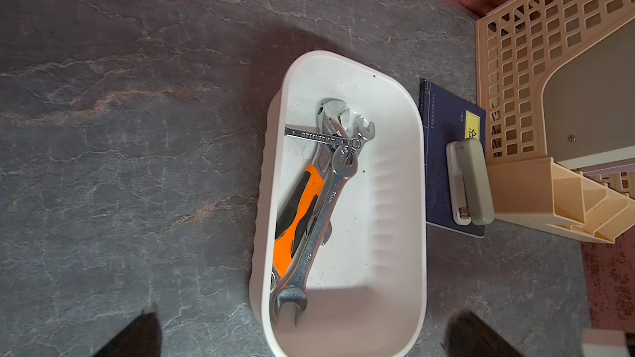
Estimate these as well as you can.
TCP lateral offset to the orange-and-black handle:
Left 0.012 meters.
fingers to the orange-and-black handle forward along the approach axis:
0.163 meters.
